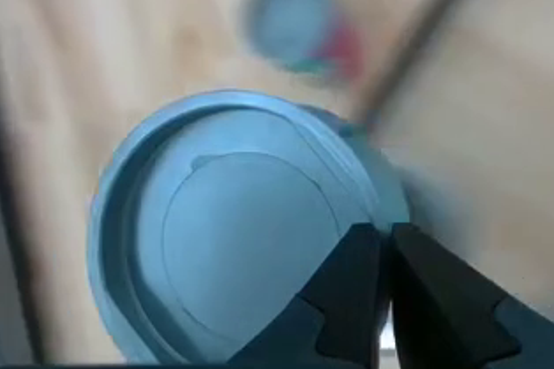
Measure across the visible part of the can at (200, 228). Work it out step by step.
Physical size ≈ 6.5 cm
Edge pixels: (98, 311), (331, 124)
Size in the image = √((331 − 98)² + (311 − 124)²) = 299 px
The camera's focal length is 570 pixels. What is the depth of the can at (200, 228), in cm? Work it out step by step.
Depth = focal length × physical size ÷ size in the image = 570 × 6.5 ÷ 299 = 12.4 cm
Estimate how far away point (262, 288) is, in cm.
12.2
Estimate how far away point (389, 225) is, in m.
0.110
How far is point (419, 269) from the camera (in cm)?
8.5
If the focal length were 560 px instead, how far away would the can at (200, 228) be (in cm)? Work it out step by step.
Depth = focal length × physical size ÷ size in the image = 560 × 6.5 ÷ 299 = 12.2 cm
